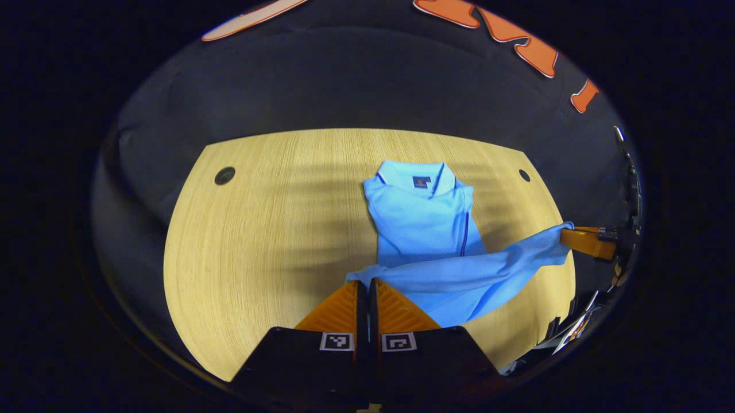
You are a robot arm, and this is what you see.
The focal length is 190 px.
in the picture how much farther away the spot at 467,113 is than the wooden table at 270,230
7.9 centimeters
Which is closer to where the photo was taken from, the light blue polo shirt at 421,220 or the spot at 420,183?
the light blue polo shirt at 421,220
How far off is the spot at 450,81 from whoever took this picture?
27.9 centimeters
